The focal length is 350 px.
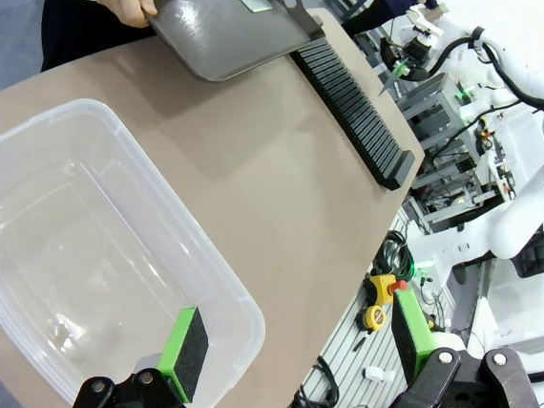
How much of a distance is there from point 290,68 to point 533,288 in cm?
302.9

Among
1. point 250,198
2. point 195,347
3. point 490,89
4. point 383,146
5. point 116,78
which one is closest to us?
point 195,347

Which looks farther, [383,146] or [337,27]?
[337,27]

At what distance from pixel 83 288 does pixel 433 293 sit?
105.8cm

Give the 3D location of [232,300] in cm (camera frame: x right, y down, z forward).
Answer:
(-4.3, 10.6, 37.1)

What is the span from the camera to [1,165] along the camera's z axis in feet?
0.897

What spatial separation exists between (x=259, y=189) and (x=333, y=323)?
0.877ft

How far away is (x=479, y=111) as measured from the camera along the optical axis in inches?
88.77

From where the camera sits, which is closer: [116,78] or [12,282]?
[12,282]

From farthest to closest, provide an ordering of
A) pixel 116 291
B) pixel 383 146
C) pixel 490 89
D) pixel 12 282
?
1. pixel 490 89
2. pixel 383 146
3. pixel 116 291
4. pixel 12 282

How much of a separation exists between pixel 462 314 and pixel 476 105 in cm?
198.2

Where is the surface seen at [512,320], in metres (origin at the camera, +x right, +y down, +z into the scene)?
(2.087, 0.994, 2.373)

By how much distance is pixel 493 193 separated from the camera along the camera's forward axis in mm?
2483

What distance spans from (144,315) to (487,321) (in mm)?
1343

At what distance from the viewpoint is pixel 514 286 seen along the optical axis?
2.611 meters

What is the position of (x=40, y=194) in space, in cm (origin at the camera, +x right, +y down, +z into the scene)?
(-27.2, -1.2, 34.5)

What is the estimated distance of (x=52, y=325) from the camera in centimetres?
31.0

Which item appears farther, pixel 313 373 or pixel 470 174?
pixel 470 174

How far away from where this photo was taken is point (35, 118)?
10.72 inches

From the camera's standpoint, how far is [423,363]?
0.318 ft

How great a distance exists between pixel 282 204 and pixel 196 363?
0.475m

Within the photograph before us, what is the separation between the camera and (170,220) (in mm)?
363

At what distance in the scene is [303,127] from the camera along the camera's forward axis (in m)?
0.705
